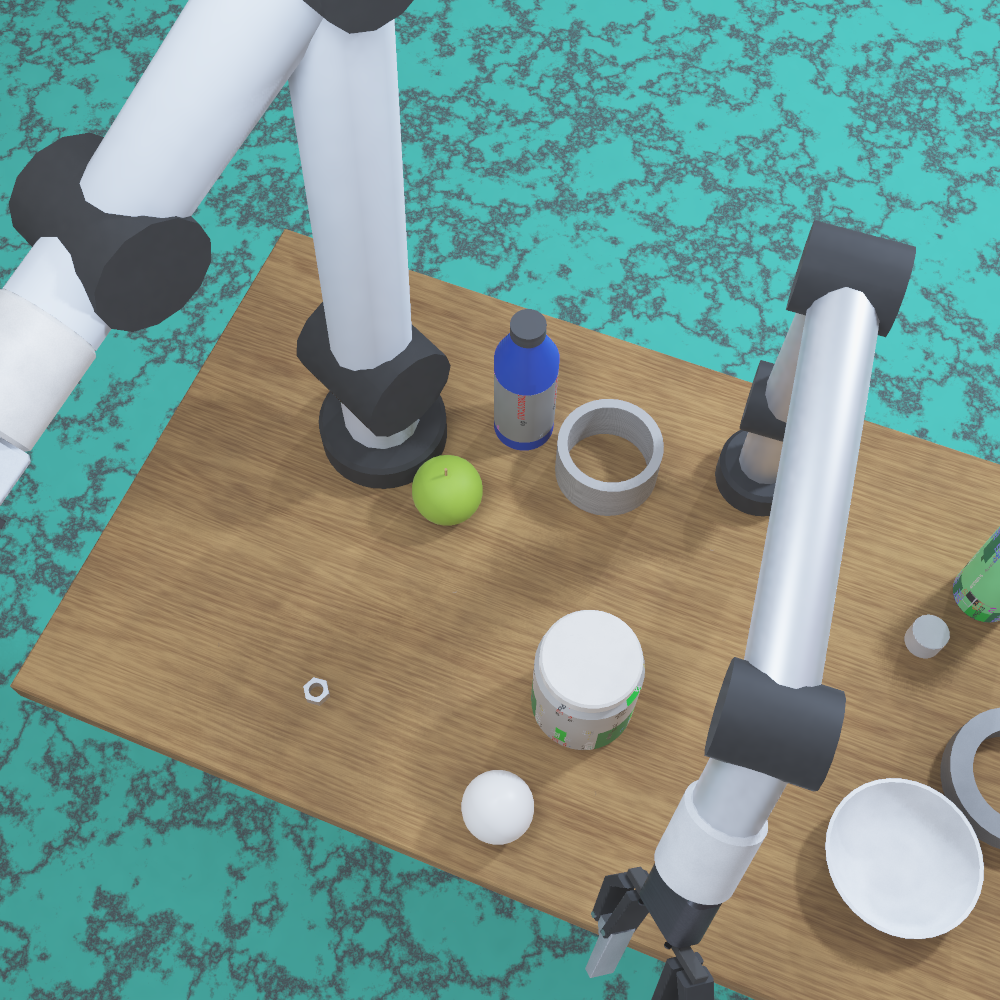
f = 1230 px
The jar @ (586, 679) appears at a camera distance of 91.6cm.
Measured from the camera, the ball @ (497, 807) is 92.8cm away.
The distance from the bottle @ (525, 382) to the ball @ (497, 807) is 34.7cm.
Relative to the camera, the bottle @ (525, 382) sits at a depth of 102.8cm.
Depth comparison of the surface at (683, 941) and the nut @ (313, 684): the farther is the nut @ (313, 684).
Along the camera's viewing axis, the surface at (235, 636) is 104.7cm out.
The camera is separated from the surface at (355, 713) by 101.8cm.
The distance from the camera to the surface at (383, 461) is 108.5cm.
